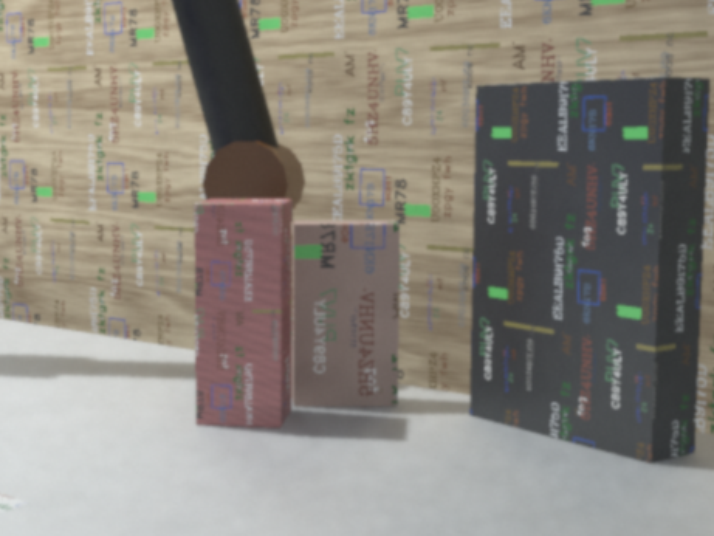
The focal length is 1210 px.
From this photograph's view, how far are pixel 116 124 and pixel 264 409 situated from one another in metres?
0.747

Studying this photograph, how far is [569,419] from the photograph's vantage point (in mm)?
995

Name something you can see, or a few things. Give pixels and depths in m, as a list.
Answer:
- box (346, 313): 1.099 m

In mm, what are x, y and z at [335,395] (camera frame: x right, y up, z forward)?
(-20, -117, 1106)

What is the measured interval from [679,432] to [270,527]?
14.11 inches

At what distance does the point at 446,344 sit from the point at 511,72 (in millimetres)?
307

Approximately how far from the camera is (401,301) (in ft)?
4.566

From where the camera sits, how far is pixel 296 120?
4.791ft

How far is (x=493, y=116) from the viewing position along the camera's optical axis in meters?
1.038

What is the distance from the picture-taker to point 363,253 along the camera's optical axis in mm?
1094

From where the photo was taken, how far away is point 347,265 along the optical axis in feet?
3.588

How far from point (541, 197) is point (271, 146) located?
319 millimetres

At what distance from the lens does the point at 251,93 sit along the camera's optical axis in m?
1.198

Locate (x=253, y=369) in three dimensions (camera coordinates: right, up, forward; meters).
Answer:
(-0.088, -0.086, 1.019)

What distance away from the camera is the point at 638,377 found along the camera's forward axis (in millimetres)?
940
